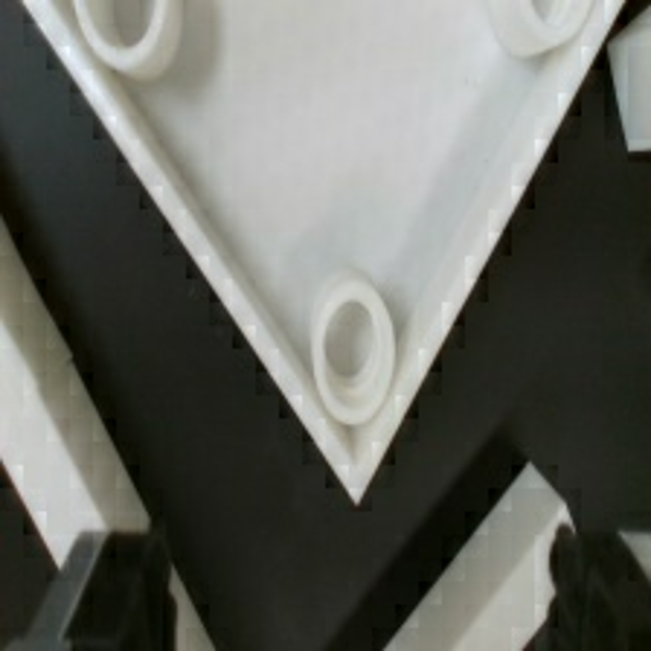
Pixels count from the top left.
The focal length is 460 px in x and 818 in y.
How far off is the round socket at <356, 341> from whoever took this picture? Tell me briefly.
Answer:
About 0.206 metres from the camera.
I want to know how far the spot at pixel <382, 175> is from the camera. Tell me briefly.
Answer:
Maybe 0.201 metres.
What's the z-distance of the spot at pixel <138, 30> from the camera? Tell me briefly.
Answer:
It's about 0.184 metres away.
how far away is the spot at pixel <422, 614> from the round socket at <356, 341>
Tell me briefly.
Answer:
Around 0.079 metres, point to point.
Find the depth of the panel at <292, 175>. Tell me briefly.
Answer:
Approximately 0.197 metres.
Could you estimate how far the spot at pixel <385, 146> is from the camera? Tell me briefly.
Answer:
Estimated at 0.200 metres.
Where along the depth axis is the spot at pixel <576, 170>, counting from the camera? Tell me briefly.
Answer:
Looks like 0.212 metres.
